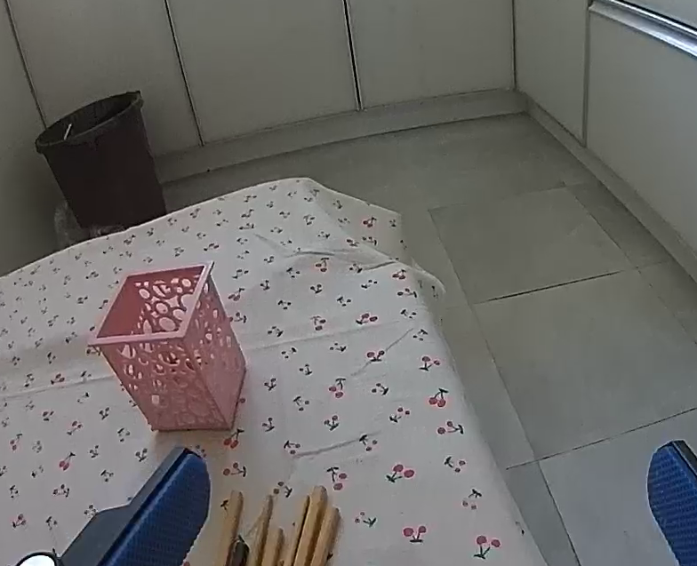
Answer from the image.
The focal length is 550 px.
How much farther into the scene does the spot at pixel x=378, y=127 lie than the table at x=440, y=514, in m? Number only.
1.048

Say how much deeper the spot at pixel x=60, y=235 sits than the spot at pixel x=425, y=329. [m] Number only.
0.664

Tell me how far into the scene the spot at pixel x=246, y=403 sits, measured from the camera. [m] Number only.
0.405

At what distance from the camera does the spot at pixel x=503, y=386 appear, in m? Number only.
0.691

